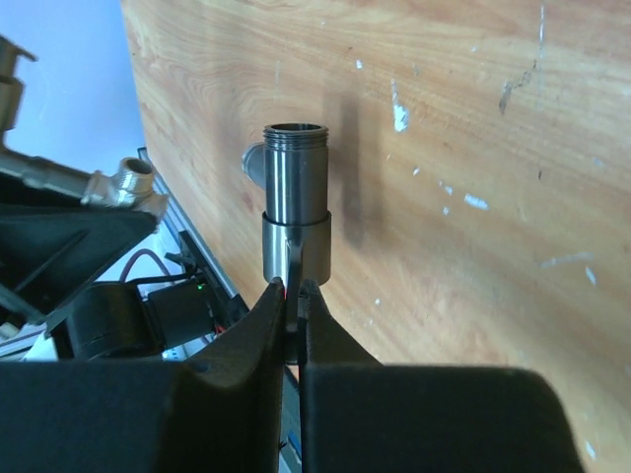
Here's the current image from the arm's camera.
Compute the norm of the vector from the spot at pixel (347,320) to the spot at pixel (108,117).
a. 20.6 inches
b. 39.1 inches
a
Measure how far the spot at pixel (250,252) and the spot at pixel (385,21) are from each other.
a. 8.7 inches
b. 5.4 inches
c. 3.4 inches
a
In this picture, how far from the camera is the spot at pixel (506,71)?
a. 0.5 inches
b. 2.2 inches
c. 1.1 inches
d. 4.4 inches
d
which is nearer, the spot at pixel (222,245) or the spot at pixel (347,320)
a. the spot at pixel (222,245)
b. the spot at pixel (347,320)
b
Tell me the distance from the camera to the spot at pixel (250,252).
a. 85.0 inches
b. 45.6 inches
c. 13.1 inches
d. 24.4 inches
c
